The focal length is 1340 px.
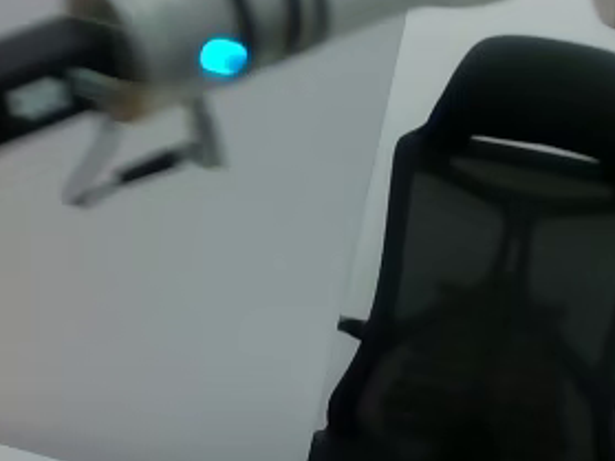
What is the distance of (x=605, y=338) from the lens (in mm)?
2229

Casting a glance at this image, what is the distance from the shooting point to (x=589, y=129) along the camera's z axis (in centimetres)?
224.9

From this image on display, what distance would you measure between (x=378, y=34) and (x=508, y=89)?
1.422 metres

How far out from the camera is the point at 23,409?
0.895 m

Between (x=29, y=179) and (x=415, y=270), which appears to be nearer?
(x=29, y=179)

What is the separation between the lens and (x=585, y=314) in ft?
7.336

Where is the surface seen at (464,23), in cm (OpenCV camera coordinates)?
(28.0, -37.5, 246.7)

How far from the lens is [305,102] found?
87.6 centimetres

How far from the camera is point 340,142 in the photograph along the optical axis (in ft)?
2.890

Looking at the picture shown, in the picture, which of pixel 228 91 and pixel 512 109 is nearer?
pixel 228 91

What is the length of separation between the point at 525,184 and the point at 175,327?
1.463 m

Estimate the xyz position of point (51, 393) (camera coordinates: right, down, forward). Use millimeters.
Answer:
(-172, 110, 894)

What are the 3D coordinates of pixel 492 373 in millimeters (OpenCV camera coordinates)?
(302, 236, 2244)

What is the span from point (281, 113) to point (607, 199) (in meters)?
1.467

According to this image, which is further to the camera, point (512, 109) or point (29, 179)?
point (512, 109)

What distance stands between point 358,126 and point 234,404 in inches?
7.98

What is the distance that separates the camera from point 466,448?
224.2 centimetres

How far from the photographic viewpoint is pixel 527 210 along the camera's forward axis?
226.6 centimetres

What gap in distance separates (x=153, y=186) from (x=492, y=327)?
1444 millimetres

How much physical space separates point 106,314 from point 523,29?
170.9 centimetres

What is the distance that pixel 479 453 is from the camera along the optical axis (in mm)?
2240
